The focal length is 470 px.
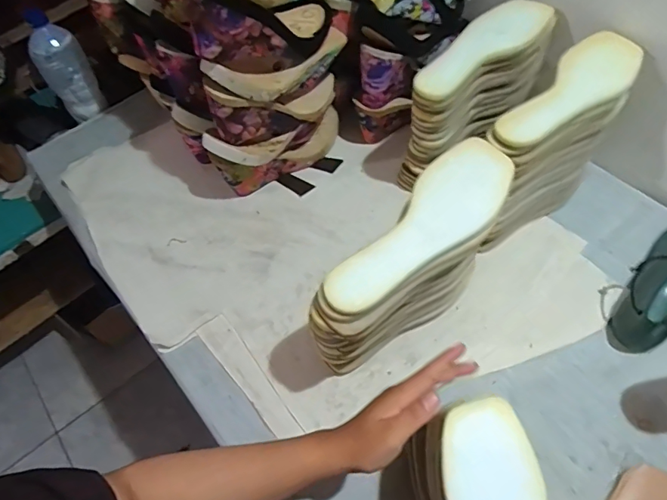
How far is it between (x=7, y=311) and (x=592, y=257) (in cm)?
137.4

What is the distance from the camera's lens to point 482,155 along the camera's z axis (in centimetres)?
49.3

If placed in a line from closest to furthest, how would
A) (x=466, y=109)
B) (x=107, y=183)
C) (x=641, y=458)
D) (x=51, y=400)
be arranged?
(x=641, y=458) < (x=466, y=109) < (x=107, y=183) < (x=51, y=400)

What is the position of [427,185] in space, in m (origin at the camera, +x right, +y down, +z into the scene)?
(0.094, -0.065, 0.482)

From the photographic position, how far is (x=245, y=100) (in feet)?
1.905

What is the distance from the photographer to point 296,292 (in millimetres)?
653

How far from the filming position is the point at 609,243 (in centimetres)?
70.6

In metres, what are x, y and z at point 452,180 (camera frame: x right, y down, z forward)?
(0.117, -0.069, 0.474)

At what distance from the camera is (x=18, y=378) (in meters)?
1.243

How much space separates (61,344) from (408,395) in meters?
1.201

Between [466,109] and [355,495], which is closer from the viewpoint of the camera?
[355,495]

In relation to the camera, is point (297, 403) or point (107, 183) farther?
point (107, 183)

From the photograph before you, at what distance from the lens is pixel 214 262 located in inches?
26.93

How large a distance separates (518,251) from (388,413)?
357 millimetres

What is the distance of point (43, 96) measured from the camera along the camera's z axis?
87.5 cm

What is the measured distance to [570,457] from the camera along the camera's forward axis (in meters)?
0.554

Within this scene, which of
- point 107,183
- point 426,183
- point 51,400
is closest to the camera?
point 426,183

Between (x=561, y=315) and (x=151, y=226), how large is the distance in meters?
0.593

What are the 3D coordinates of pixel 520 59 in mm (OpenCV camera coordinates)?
(252, -259, 658)

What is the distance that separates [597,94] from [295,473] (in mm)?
528

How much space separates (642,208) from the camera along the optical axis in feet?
2.288

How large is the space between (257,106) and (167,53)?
134 millimetres
